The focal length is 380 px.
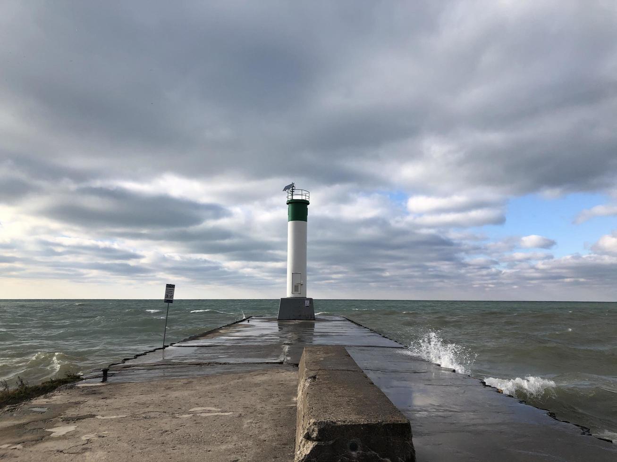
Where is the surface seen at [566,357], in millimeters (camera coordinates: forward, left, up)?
(14328, -9664, -4735)

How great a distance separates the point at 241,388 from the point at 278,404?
1.00 m

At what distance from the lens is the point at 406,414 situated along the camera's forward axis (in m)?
4.23

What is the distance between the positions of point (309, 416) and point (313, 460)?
304 mm

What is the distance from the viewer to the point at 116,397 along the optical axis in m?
4.91

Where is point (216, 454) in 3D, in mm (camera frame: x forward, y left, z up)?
(3059, 733, -1789)

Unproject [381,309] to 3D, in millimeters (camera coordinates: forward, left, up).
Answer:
(61406, -11682, -12630)

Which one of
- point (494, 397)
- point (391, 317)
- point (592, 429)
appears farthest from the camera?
point (391, 317)

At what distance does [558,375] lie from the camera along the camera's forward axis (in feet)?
37.0

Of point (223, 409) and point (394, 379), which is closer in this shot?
point (223, 409)

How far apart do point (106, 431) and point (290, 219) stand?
16.0 meters

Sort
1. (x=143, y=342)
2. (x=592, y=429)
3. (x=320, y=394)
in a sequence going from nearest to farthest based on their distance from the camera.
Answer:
(x=320, y=394) → (x=592, y=429) → (x=143, y=342)

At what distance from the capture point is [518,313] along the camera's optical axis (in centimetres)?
4881

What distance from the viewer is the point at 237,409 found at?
4266 millimetres

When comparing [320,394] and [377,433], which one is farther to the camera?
[320,394]

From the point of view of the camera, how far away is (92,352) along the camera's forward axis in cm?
1555

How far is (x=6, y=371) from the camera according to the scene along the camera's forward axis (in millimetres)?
12016

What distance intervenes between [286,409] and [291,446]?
3.51 ft

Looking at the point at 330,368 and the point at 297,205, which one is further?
the point at 297,205

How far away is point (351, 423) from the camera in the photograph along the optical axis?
2.61m

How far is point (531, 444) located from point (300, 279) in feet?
51.3

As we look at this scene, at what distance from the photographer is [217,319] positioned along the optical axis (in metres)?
33.8

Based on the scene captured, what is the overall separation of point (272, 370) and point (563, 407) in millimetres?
6292
